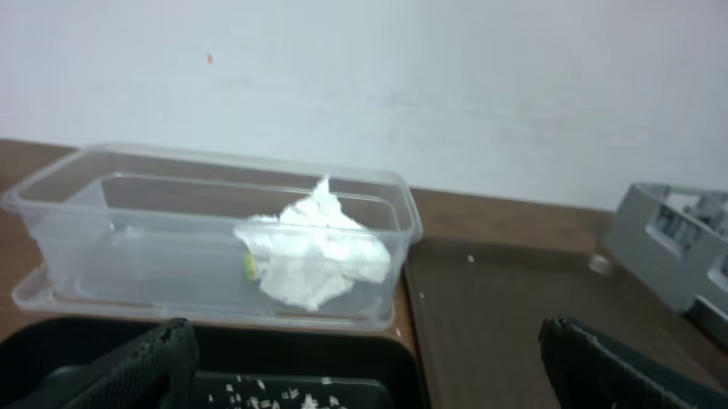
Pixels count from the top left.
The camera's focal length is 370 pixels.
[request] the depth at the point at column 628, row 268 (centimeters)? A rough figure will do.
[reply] 50 cm.
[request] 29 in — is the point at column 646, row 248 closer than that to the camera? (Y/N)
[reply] Y.
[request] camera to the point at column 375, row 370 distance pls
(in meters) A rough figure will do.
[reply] 0.29 m.
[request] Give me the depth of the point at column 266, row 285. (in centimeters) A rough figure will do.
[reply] 33 cm.
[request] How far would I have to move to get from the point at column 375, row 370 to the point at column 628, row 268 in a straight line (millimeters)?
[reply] 410 mm.
